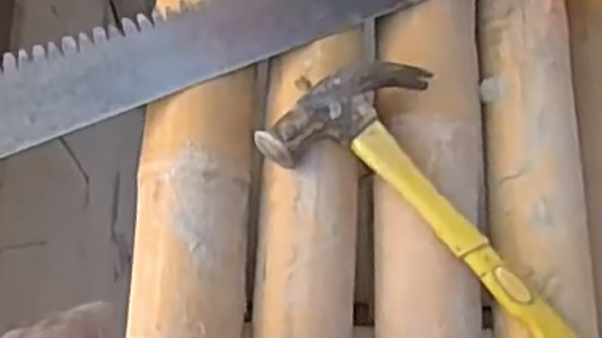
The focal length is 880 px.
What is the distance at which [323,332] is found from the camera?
1.816 feet

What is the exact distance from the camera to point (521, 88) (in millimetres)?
615

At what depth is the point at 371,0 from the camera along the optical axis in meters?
0.611

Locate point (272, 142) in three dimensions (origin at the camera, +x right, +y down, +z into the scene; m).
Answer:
(-0.017, -0.016, 0.549)

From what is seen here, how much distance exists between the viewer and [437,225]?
55.6 cm

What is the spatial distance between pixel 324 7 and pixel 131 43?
13.2 centimetres

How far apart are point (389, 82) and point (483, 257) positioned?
0.130m

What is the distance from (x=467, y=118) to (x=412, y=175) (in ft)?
0.239

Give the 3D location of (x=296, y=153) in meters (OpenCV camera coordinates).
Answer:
(-0.003, -0.010, 0.567)

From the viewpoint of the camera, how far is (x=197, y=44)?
58.6 cm

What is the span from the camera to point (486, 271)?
54.9 cm

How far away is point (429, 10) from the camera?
61.6 centimetres

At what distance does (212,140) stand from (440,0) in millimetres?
188

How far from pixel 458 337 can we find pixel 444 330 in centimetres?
1.1

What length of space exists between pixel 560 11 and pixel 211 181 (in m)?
0.282

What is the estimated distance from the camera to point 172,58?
1.907ft

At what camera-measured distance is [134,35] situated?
0.582 metres

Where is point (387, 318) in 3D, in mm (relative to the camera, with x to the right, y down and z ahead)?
(56, 96, 566)
